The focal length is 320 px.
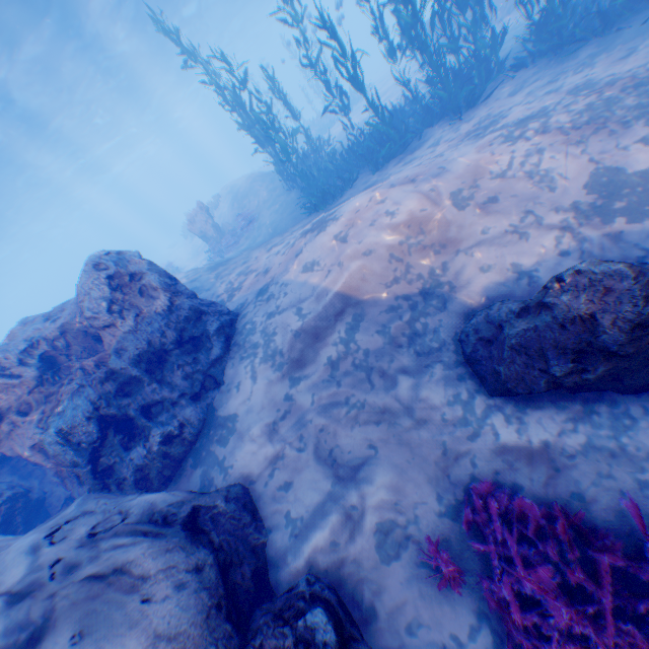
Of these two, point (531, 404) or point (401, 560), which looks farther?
point (531, 404)

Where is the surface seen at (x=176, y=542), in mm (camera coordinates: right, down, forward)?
(-1603, 2363, 3525)

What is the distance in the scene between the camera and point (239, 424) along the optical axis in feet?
17.6

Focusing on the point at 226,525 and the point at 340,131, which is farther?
the point at 340,131

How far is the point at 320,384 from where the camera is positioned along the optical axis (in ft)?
16.9

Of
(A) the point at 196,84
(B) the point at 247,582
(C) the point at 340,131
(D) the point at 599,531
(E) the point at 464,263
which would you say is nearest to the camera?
(D) the point at 599,531

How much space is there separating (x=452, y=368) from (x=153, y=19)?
51.3 feet

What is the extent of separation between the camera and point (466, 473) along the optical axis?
3.98m

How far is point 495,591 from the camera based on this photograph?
10.1 feet

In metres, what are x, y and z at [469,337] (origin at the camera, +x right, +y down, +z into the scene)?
(2.04, 0.18, 4.59)

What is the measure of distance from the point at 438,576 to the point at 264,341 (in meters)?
4.23

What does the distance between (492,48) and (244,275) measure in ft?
31.5

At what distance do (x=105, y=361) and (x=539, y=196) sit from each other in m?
8.42

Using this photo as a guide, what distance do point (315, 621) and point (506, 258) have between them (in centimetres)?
521

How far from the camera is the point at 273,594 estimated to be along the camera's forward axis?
3916 millimetres

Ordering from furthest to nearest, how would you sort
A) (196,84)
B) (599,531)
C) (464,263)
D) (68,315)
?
(196,84) → (68,315) → (464,263) → (599,531)

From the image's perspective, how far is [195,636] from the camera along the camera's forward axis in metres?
2.86

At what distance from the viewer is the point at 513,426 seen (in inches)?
161

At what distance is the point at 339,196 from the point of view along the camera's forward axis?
39.2 feet

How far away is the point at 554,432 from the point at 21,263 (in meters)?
71.9

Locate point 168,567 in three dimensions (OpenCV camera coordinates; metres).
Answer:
(-1.56, 2.43, 3.25)

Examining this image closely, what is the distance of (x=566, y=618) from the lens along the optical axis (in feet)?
8.95
